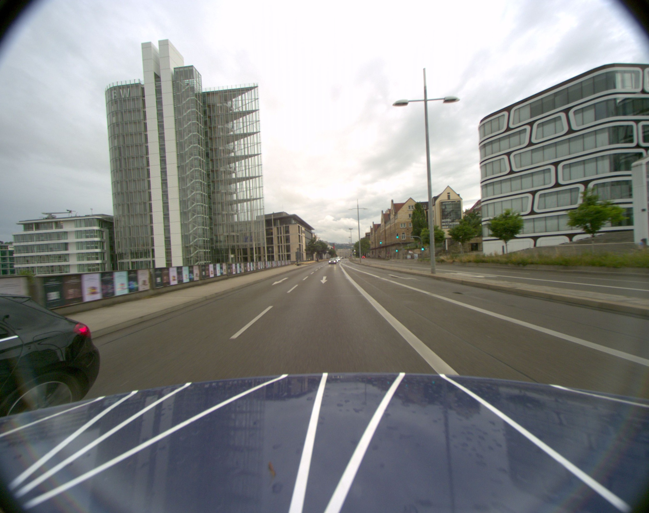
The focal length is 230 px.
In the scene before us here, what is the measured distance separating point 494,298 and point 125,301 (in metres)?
13.6

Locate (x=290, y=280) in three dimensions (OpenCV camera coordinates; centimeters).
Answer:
(-265, 162, 1727)

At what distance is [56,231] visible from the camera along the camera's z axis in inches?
2984

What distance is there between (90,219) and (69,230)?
8.40 m

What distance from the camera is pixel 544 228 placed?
3458 centimetres

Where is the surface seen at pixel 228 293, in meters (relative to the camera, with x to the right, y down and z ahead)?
(-4.86, 1.71, 11.38)

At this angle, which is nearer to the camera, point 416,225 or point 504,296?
point 504,296

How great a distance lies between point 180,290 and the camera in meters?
11.7

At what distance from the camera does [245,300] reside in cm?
945

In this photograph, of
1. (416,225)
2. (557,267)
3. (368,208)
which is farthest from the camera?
(416,225)

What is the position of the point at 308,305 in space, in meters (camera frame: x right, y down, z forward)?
(-0.63, 1.66, 8.14)

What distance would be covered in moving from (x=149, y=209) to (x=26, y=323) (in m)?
90.0

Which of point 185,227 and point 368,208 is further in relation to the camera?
point 185,227

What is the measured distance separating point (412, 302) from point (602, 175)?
41.7 metres

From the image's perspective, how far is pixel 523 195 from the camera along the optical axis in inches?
1424

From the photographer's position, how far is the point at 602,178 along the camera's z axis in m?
30.1

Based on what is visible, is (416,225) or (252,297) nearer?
(252,297)

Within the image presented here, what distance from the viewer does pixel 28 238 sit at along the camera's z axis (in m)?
77.1

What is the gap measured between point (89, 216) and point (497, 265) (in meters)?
109

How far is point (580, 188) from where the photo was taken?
31.5 m

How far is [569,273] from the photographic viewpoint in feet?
56.0

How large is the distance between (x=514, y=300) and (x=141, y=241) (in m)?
92.3

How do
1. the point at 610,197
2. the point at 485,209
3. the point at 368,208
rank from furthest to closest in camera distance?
1. the point at 368,208
2. the point at 485,209
3. the point at 610,197
